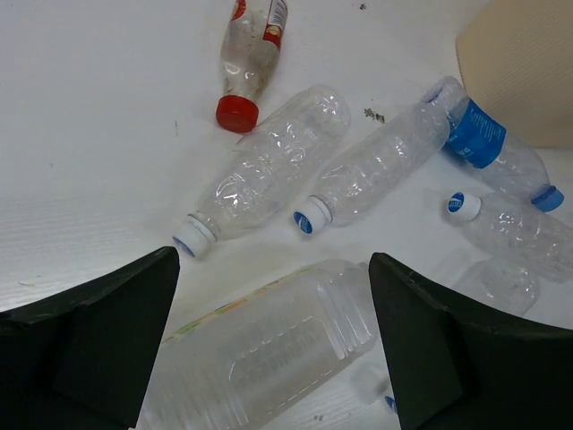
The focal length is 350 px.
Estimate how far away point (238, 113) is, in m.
0.325
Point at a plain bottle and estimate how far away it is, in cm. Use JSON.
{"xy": [275, 159], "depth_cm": 32.9}
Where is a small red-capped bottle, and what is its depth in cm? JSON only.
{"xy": [253, 38], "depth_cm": 34.2}
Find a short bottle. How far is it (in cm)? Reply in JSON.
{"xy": [504, 226], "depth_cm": 40.7}
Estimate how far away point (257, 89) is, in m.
0.340
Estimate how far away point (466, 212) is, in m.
0.394
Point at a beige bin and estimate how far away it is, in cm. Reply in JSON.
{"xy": [516, 47], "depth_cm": 43.1}
